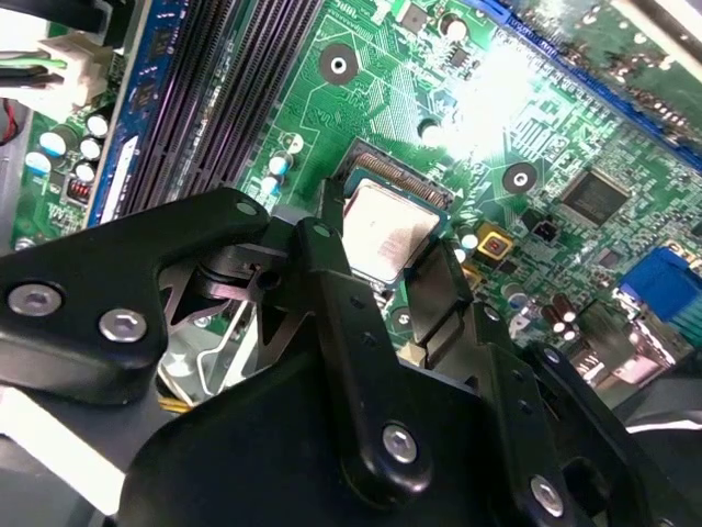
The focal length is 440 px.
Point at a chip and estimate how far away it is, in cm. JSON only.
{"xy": [593, 197], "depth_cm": 15.8}
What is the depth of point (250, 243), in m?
0.10
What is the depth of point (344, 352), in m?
0.07
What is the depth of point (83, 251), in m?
0.07
